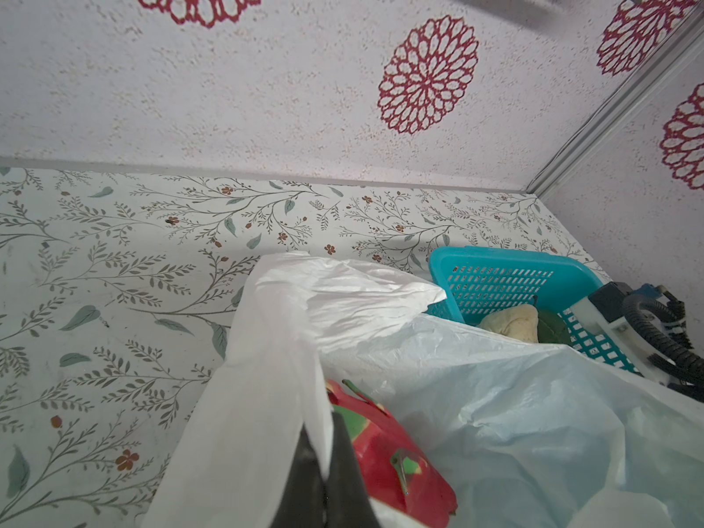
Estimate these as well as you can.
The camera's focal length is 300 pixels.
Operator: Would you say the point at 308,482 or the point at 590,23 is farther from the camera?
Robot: point at 590,23
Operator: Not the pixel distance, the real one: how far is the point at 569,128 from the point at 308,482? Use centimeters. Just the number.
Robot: 87.5
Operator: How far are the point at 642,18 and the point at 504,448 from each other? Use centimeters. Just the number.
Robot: 71.5
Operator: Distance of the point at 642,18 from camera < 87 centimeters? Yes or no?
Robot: Yes.
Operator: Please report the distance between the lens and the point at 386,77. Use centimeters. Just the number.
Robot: 46.5
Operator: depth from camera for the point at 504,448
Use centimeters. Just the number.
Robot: 23.3
